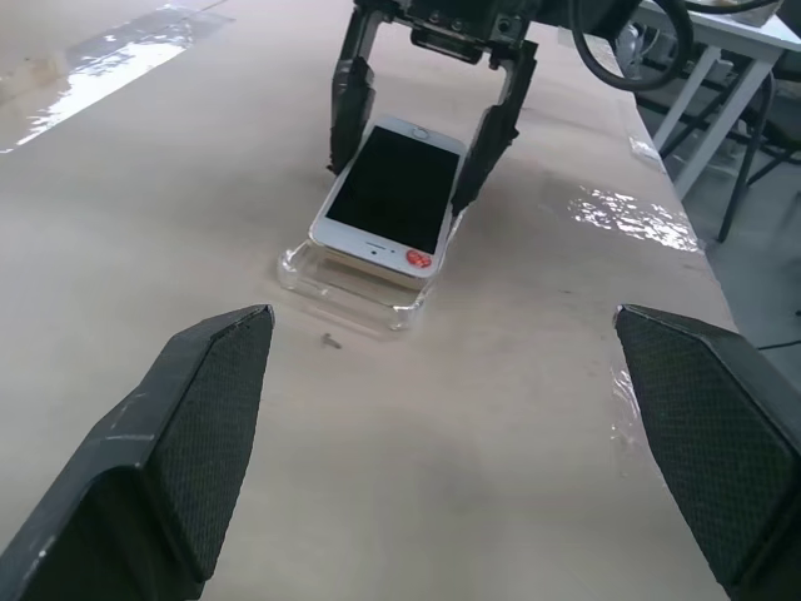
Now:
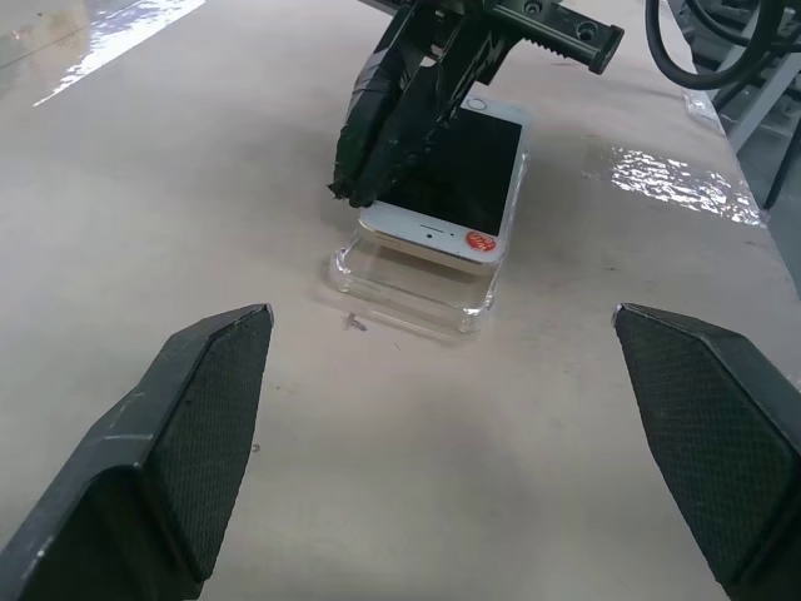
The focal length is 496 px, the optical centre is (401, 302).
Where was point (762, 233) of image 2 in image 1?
[700, 259]
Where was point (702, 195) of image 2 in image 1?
[646, 225]
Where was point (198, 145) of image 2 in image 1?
[177, 181]
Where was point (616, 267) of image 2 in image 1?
[569, 290]
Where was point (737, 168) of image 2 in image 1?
[677, 201]
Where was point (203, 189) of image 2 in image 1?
[182, 222]
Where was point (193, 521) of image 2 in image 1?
on the gripper
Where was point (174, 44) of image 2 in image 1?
[153, 88]
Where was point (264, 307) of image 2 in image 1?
on the gripper
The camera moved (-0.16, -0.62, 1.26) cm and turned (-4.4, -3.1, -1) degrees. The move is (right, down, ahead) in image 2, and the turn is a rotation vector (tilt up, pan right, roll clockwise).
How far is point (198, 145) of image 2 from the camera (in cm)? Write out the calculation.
In image 1: (177, 181)
Lens distortion: small
Corrected for the turn = (177, 181) rotated by (4.4, 3.1, 1) degrees = (207, 139)
Disparity in x = 207 − 198 = 9 px, too small to triangulate
Depth by eye ≈ 21.7 cm
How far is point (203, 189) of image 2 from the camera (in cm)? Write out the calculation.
In image 1: (182, 222)
Lens distortion: small
Corrected for the turn = (182, 222) rotated by (4.4, 3.1, 1) degrees = (212, 181)
Disparity in x = 212 − 203 = 9 px, too small to triangulate
Depth by eye ≈ 19.7 cm
